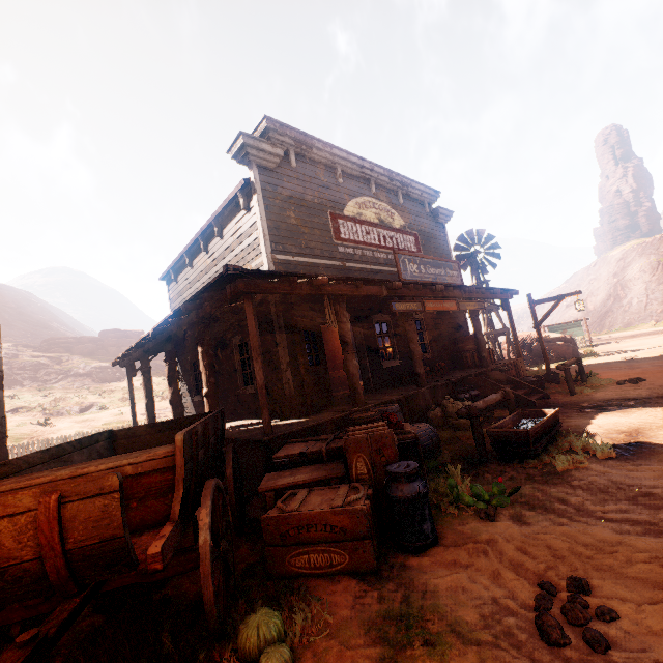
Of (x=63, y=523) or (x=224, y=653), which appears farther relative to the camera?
(x=224, y=653)

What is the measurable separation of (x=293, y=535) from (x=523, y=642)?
1944 mm

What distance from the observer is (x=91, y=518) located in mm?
1870

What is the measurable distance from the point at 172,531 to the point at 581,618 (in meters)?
2.76

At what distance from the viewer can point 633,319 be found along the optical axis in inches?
1722

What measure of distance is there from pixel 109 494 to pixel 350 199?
10956 millimetres

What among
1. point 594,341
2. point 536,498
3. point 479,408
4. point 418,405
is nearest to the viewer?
point 536,498

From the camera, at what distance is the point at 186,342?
43.0 ft

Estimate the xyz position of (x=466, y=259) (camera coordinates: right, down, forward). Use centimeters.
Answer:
(833, -444, 2042)

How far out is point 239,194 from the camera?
899 centimetres

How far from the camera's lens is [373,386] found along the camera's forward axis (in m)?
10.1

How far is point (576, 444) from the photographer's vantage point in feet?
17.0

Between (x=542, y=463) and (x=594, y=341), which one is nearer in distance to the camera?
(x=542, y=463)

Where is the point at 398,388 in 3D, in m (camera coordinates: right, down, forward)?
(1.89, 1.63, 9.38)

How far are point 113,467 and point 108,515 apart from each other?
0.68 meters

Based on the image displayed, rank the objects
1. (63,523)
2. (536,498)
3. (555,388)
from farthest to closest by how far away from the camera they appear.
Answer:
(555,388)
(536,498)
(63,523)

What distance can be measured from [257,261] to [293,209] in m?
1.93

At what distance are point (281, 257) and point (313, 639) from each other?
772 cm

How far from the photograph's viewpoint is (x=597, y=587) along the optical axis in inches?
96.5

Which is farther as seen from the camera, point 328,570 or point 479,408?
point 479,408

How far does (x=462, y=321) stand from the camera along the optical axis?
14.7 metres

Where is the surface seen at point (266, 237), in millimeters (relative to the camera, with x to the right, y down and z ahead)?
(-1674, -2424, 8570)

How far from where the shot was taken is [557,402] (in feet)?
28.6
